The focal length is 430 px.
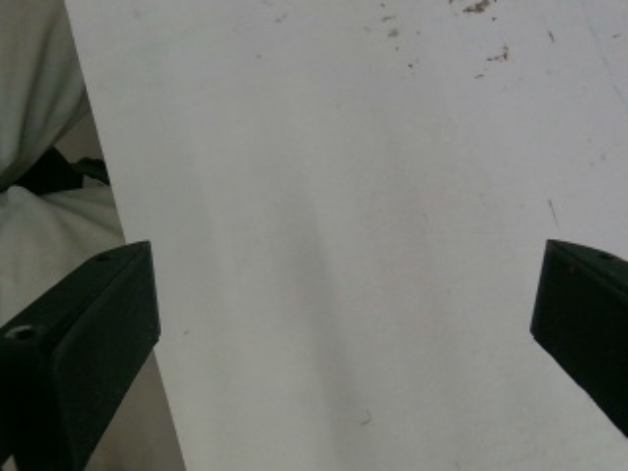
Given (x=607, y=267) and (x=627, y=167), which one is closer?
(x=607, y=267)

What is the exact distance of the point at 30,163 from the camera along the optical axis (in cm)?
46.0

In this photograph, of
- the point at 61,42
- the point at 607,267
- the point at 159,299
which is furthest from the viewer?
the point at 61,42

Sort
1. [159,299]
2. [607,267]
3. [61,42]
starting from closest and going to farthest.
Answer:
1. [607,267]
2. [159,299]
3. [61,42]

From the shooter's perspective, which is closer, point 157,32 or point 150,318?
point 150,318

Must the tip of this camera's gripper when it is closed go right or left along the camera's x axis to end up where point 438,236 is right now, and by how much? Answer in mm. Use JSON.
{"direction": "right", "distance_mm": 64}

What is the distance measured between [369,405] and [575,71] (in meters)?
0.229

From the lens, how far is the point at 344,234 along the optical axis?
0.792ft

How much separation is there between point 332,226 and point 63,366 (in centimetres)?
18.8

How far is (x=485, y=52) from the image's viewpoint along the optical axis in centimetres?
25.6

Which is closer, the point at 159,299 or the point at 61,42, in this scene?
the point at 159,299

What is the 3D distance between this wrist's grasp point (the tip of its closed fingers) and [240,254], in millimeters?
135

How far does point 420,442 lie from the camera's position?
0.753 feet

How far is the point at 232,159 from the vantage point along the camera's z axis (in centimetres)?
24.5

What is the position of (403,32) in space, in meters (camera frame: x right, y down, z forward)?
(0.053, -0.122, 0.256)

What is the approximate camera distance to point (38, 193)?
46.3 cm

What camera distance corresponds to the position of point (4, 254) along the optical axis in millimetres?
351

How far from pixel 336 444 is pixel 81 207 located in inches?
12.16

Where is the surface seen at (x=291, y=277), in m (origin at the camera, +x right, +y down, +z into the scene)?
(-0.013, 0.023, 0.238)

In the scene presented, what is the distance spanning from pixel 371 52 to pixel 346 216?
10.1cm

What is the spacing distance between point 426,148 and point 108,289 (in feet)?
0.687

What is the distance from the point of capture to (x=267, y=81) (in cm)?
25.1

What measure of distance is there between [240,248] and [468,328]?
0.134 metres

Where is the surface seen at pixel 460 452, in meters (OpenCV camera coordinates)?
(0.078, 0.117, 0.230)

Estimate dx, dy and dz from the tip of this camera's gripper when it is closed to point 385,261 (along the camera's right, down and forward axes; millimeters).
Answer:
(33, 8, 127)

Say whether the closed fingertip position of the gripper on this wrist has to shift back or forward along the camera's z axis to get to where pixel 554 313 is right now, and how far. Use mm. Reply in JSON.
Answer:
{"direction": "back", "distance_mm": 22}

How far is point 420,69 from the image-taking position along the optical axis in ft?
0.832
